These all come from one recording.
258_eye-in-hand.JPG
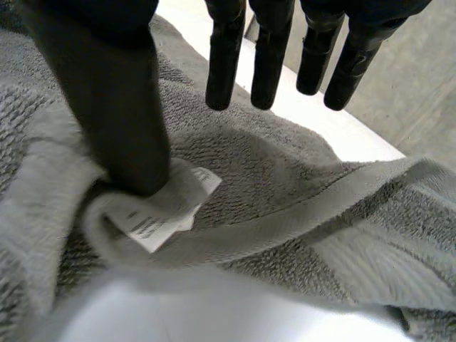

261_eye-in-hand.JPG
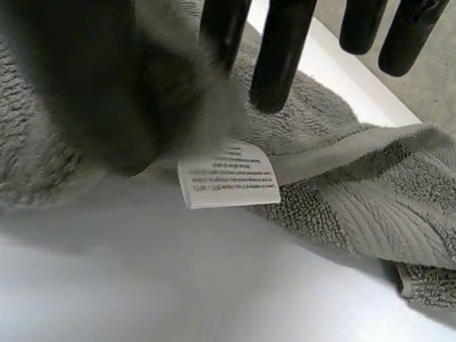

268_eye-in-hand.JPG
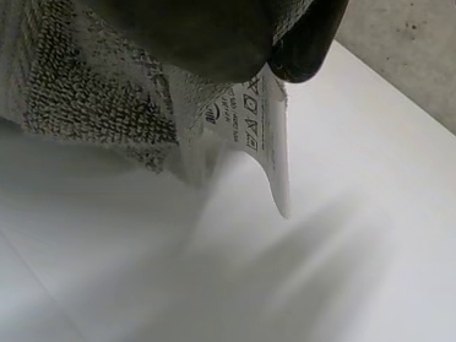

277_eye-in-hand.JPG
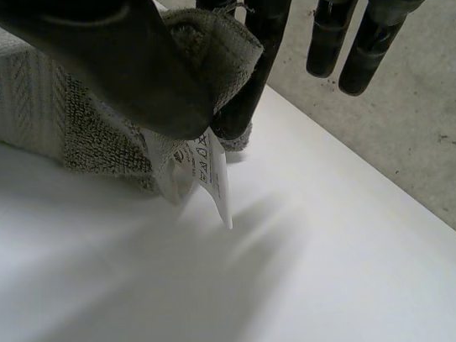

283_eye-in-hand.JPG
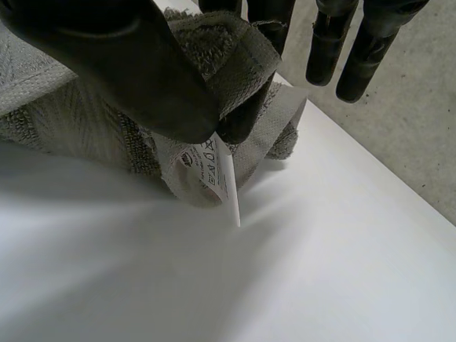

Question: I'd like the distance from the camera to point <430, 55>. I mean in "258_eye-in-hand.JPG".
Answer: 499 mm

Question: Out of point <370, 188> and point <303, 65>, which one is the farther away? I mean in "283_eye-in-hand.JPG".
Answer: point <303, 65>

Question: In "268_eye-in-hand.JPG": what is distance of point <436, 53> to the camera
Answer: 578 mm

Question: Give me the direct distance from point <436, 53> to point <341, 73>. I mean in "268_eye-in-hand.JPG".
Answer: 134 mm

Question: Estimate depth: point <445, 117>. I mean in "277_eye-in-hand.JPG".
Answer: 532 mm

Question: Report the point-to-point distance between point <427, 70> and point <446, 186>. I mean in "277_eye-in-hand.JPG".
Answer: 194 mm

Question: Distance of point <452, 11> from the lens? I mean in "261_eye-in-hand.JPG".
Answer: 600 mm

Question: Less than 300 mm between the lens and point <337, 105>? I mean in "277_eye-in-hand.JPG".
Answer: no

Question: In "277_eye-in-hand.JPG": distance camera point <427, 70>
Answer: 531 mm

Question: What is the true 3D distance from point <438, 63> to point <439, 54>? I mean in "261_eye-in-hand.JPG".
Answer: 15 mm

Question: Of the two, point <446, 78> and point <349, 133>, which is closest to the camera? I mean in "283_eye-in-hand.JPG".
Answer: point <446, 78>

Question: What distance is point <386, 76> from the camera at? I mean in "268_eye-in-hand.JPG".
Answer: 622 mm

